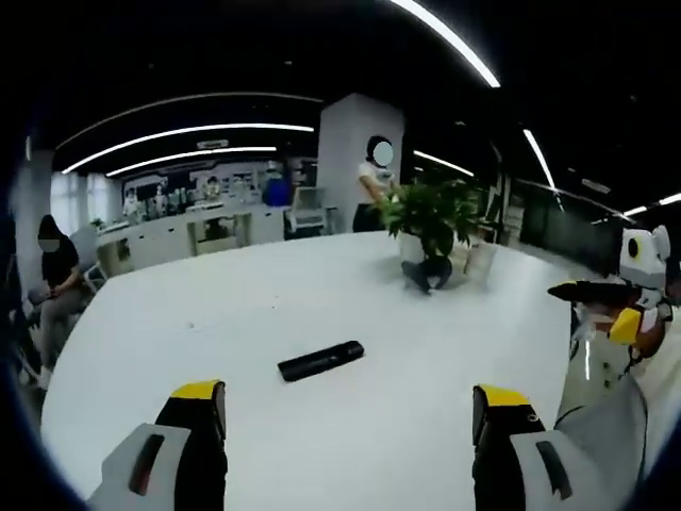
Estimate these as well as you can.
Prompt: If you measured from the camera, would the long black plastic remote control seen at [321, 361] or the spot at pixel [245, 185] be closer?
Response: the long black plastic remote control seen at [321, 361]

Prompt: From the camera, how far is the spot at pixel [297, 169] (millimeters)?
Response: about 4336 mm

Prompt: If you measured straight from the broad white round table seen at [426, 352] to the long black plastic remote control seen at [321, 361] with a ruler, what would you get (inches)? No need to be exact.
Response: about 8 in

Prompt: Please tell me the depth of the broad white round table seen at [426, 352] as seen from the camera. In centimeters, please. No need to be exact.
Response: about 39 cm

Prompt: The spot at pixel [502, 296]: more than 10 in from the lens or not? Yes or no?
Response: yes

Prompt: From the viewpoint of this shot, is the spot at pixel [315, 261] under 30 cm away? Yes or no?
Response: no

